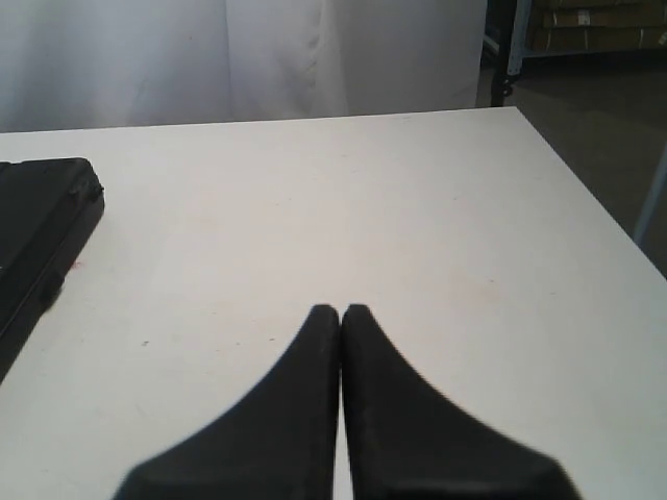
Query: More than 110 cm between the camera and pixel column 94, row 111? True or false?
Result: False.
Query: How much distance separates the camera from pixel column 48, row 152?
Result: About 61.5 cm.
Query: Which is nearer to the camera, would you say: pixel column 620, row 384 or pixel column 634, row 108?
Result: Pixel column 620, row 384 is closer to the camera.
Query: From where the camera stands, is pixel column 307, row 107 or pixel column 312, row 253 closer?
Result: Closer: pixel column 312, row 253
Query: Q: distance between pixel column 94, row 111 and pixel column 33, row 467?
Result: I get 67.7 cm.
Query: camera to pixel column 33, row 467 distance pls
Result: Estimated at 28.9 cm.
